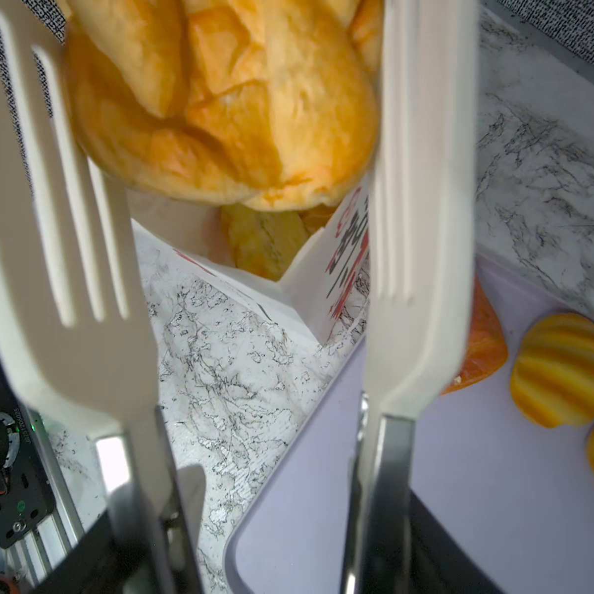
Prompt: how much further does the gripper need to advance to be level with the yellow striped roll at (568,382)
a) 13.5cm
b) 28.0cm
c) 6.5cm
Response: a) 13.5cm

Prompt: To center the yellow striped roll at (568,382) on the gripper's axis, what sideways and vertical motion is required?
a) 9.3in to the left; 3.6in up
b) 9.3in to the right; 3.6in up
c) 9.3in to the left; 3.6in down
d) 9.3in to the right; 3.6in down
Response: d) 9.3in to the right; 3.6in down

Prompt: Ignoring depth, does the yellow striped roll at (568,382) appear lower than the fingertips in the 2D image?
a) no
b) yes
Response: a) no

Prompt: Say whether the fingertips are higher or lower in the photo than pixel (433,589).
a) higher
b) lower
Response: a) higher

